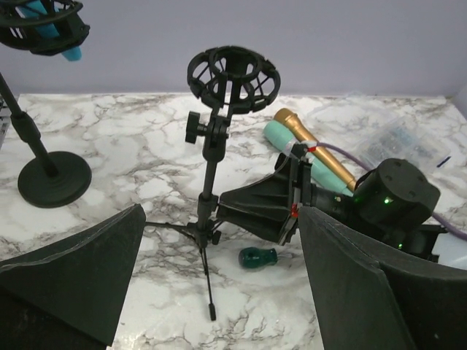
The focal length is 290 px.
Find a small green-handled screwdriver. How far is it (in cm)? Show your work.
Pixel: (252, 258)
Edge pixels: (238, 258), (276, 258)
Size in pixels = 276 - 238 = 38 px
True size: about 6.1 cm
Distance from the camera = focal length * true size / size in pixels = 290 * 6.1 / 38 = 46.6 cm
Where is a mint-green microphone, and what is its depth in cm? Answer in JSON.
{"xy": [276, 133], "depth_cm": 58.5}
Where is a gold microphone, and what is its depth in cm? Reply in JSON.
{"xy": [286, 117], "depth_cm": 60.8}
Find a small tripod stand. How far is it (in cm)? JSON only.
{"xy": [221, 65], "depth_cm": 30.0}
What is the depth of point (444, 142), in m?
0.71
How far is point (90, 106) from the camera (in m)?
0.59
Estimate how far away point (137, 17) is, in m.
0.52
